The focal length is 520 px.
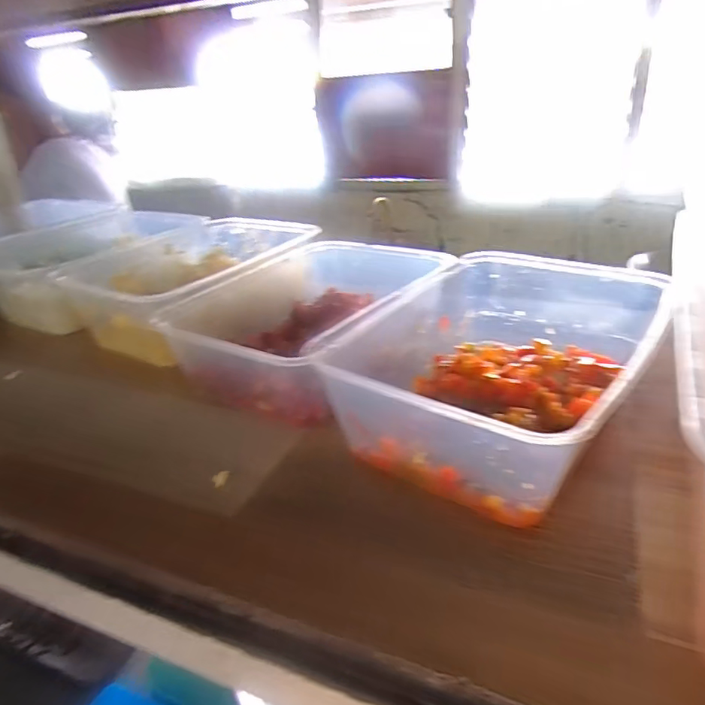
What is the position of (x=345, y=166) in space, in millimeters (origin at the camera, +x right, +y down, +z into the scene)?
(-31, -804, 2256)

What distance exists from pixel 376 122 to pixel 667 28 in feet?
3.42

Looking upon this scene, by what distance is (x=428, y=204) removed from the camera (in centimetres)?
237.5

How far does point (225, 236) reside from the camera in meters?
0.46

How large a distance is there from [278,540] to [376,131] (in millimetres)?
2230

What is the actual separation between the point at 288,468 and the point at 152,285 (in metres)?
0.23

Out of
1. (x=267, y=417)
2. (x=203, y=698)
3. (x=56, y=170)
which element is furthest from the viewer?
(x=56, y=170)

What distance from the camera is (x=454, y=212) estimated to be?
7.793 feet

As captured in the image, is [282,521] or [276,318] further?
[276,318]

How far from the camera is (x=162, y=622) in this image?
184 mm

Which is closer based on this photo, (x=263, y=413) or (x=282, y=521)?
(x=282, y=521)

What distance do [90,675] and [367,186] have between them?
2.03m

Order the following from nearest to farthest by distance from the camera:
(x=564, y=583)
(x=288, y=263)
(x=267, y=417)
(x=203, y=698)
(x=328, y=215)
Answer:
(x=564, y=583) < (x=267, y=417) < (x=288, y=263) < (x=203, y=698) < (x=328, y=215)

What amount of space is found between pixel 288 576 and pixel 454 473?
0.259 ft

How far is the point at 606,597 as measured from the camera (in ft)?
0.56

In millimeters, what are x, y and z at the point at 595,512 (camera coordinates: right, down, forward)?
(93, 61, 200)

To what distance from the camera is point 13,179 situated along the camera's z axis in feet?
1.86

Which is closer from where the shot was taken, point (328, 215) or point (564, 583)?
point (564, 583)

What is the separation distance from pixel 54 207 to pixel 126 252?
0.813 feet

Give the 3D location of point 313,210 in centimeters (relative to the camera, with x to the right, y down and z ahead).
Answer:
(-16.8, -61.5, 226.6)

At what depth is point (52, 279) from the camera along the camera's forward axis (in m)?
0.35

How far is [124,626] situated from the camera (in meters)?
0.19

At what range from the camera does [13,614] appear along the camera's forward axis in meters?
0.75
